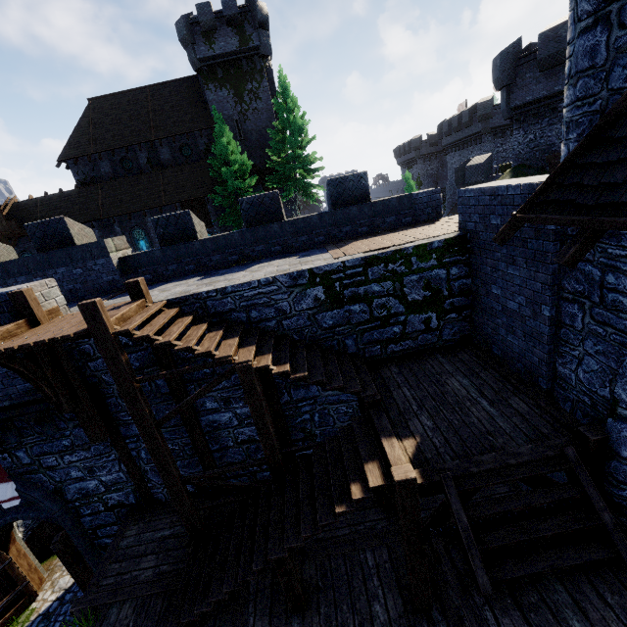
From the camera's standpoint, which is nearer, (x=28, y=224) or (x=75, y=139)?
(x=28, y=224)

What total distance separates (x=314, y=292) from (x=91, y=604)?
8.77 m

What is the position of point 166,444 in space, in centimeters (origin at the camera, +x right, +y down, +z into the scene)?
(-318, 282, 675)

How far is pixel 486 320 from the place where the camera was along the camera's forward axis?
7.52m

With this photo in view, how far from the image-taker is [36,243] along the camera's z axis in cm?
1041

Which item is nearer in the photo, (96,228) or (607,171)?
(607,171)

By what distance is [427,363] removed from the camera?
778 cm

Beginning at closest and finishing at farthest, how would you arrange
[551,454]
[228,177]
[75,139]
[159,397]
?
[551,454] → [159,397] → [228,177] → [75,139]

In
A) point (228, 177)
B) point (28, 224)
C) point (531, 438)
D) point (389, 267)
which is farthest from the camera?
point (228, 177)

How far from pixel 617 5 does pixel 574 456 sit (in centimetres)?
569

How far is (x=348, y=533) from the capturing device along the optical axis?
7449 mm

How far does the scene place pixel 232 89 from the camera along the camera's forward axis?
2952cm

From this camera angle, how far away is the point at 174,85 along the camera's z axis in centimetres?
3130

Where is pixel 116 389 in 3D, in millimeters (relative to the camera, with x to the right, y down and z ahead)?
(-5126, 1972, 8141)

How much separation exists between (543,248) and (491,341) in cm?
288

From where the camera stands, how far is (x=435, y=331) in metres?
8.20

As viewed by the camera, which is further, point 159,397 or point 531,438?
point 159,397

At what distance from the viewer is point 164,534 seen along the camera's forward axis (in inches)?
332

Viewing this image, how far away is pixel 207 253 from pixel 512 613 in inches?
421

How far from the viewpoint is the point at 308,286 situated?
24.9 feet

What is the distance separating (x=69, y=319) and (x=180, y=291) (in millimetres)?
2400

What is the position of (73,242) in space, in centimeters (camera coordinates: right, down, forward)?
(-800, -237, 1048)

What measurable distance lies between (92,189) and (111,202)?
98.3 inches
